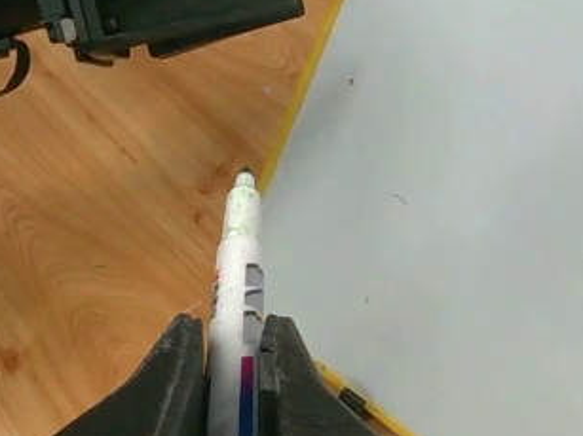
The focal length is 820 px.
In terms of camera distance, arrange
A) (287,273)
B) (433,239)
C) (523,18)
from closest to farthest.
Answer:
(523,18)
(433,239)
(287,273)

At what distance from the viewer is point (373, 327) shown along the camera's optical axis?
1.300 ft

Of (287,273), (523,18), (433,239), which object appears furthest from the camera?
(287,273)

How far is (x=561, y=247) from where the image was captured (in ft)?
1.120

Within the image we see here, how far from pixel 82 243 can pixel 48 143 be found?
0.287 feet

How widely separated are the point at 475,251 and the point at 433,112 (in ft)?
0.209

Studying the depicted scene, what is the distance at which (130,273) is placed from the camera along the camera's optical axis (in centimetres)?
49.1

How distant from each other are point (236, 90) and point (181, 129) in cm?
4.9

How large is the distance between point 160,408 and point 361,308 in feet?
1.005

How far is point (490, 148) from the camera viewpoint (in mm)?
350

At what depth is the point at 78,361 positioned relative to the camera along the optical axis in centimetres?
46.2

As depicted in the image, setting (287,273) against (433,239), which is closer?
(433,239)

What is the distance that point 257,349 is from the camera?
0.451ft

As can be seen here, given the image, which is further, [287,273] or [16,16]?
[287,273]

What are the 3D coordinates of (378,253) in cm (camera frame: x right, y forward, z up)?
(4.1, 38.9, -1.7)

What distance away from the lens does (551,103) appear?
33.2 centimetres

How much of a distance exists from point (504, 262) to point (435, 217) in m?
0.037

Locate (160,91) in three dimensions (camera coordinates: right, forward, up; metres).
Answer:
(-0.092, 0.571, 0.088)

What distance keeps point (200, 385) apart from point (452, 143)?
25.9 cm

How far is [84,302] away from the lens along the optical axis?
19.00 inches

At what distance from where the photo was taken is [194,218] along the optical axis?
1.677ft

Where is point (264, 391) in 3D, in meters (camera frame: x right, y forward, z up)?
(-0.004, 0.106, -0.023)
